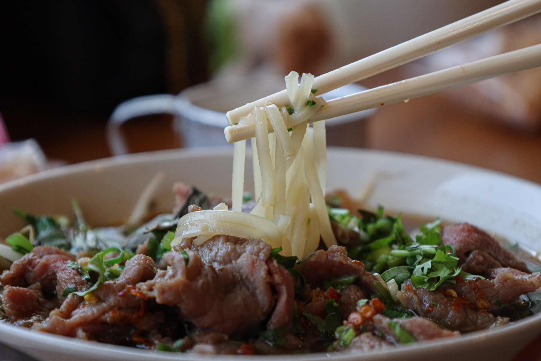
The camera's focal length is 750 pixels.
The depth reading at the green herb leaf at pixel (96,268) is 9.8 inches.
